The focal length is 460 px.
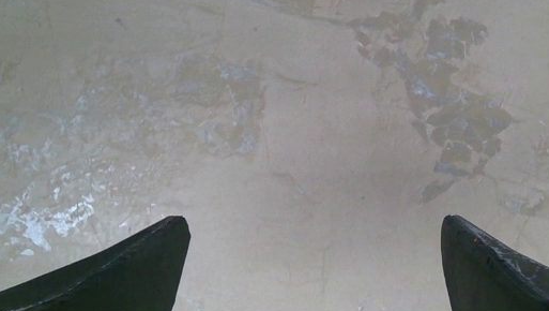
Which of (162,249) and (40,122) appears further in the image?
(40,122)

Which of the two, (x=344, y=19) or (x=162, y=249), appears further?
(x=344, y=19)

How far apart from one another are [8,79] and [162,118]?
0.115 metres

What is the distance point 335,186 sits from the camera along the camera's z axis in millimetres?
384

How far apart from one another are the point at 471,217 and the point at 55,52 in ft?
1.205

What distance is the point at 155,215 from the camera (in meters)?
0.374

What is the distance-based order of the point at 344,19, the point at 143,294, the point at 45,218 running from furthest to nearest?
the point at 344,19, the point at 45,218, the point at 143,294

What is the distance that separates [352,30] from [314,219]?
0.545 ft

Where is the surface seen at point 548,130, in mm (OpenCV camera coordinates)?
(257, -24, 400)

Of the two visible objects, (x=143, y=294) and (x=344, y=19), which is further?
(x=344, y=19)

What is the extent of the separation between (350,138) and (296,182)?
0.059 meters

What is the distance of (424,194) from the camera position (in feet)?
1.273

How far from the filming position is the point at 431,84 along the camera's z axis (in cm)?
39.7

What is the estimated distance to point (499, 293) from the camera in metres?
0.092

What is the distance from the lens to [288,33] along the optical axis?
1.288 feet

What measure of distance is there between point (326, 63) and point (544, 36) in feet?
0.709

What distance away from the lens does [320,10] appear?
1.300ft

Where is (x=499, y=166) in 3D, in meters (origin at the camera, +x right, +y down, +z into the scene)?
(0.204, 0.010, 0.394)

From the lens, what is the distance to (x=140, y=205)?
1.225ft

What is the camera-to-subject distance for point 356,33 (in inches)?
15.61

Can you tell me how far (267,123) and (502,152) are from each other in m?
0.214

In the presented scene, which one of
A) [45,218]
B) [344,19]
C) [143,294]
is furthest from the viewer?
[344,19]

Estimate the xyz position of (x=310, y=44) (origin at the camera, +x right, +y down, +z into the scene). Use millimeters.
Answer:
(32, -95, 393)
